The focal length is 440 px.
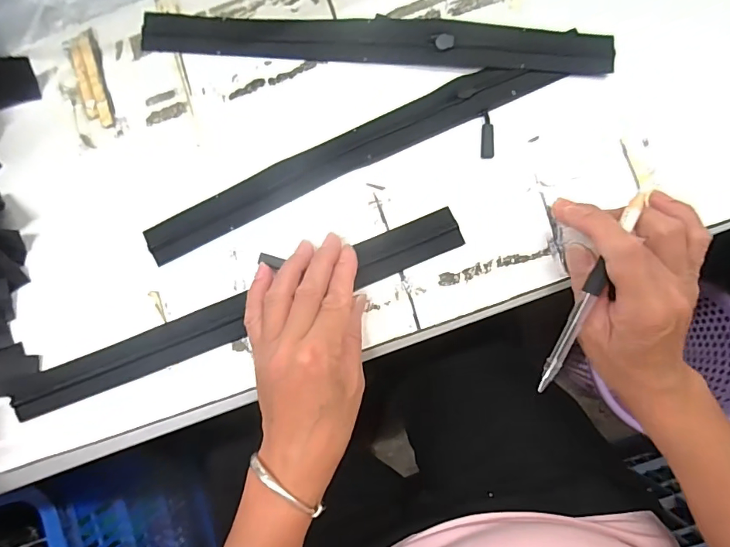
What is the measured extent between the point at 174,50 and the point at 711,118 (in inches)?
15.72

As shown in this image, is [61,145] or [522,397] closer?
[61,145]

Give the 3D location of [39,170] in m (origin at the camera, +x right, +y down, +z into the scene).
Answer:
(-0.255, -0.080, 0.352)

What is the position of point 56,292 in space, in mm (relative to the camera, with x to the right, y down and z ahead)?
(-235, 15, 338)

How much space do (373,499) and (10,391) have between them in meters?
0.304

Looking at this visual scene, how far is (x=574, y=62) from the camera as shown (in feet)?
1.094

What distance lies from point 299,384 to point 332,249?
0.323 ft

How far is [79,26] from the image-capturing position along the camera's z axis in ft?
1.185

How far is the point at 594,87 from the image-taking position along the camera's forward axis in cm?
33.0

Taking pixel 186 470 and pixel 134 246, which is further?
pixel 186 470

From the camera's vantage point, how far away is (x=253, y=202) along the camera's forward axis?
33.8cm

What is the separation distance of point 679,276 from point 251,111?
317 mm

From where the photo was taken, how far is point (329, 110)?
0.341 m

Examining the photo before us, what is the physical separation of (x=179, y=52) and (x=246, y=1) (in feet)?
0.216

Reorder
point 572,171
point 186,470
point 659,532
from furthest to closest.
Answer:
point 186,470 > point 659,532 > point 572,171

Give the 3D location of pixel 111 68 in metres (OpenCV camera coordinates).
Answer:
(-0.197, -0.159, 0.355)

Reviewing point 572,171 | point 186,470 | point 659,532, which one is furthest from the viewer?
point 186,470

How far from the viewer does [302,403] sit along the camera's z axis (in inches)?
10.56

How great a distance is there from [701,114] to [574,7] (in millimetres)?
119

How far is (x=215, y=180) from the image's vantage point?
1.111ft

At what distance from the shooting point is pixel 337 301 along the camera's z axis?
0.960 ft

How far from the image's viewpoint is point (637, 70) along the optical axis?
326mm

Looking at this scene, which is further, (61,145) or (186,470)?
(186,470)
